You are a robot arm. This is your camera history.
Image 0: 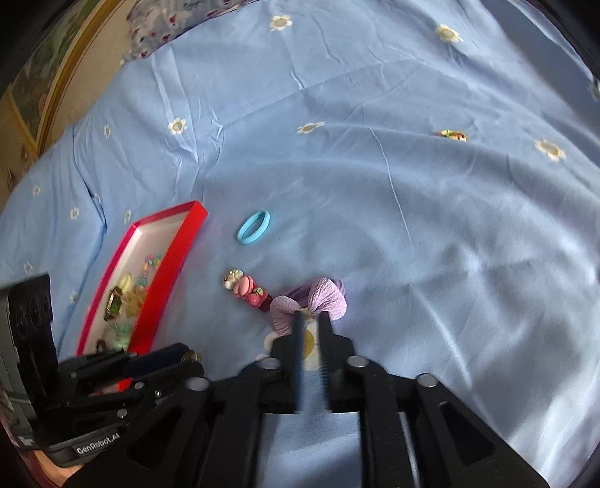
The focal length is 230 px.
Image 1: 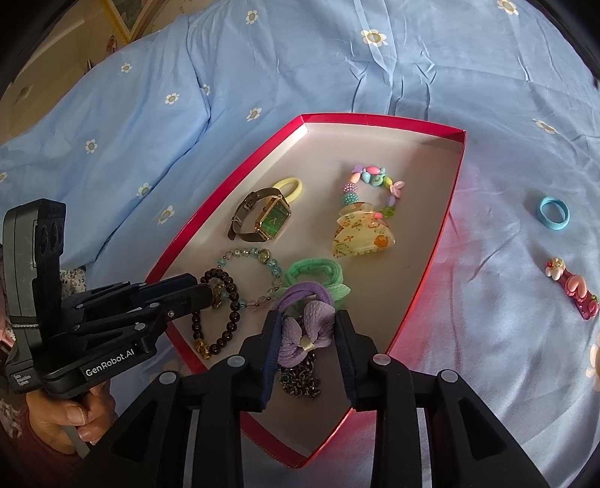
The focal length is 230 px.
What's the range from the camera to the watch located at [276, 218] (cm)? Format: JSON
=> {"value_cm": 19.0}
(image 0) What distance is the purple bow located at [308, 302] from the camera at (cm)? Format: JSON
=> {"value_cm": 13.1}
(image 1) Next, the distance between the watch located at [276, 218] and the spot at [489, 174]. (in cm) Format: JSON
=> {"value_cm": 20.7}
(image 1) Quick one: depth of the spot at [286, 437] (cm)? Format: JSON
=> {"value_cm": 10.3}
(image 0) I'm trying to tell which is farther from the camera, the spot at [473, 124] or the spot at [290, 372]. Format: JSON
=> {"value": "spot at [473, 124]"}
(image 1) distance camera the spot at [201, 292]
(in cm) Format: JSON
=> {"value_cm": 15.1}
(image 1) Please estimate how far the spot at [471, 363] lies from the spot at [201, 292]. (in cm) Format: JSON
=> {"value_cm": 17.5}
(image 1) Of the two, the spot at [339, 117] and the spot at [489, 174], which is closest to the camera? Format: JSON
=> {"value": "spot at [489, 174]"}
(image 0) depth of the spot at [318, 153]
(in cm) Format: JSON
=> {"value_cm": 25.0}
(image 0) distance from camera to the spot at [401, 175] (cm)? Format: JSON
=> {"value_cm": 16.7}
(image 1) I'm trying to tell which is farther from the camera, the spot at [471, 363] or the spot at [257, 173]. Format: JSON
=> {"value": "spot at [257, 173]"}
